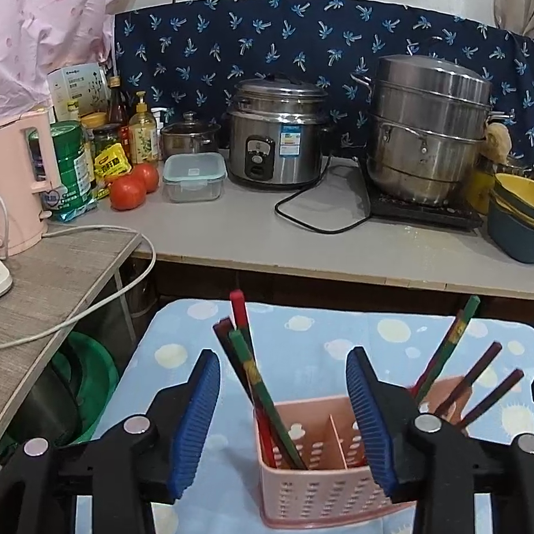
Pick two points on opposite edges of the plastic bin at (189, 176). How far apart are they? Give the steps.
Real size ≈ 14.2 cm
Edge pixels: (163, 179), (226, 176)
Size in pixels = √((226 − 163)² + (179 − 176)²) = 63 px
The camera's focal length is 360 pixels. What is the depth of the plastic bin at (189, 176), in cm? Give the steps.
Distance = focal length × real size ÷ size in pixels = 360 × 14.2 ÷ 63 = 81.1 cm
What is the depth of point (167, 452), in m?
0.070
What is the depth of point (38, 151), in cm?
58.4
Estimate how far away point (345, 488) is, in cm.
22.6
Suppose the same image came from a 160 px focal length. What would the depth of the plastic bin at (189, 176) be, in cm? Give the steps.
Distance = focal length × real size ÷ size in pixels = 160 × 14.2 ÷ 63 = 36.1 cm
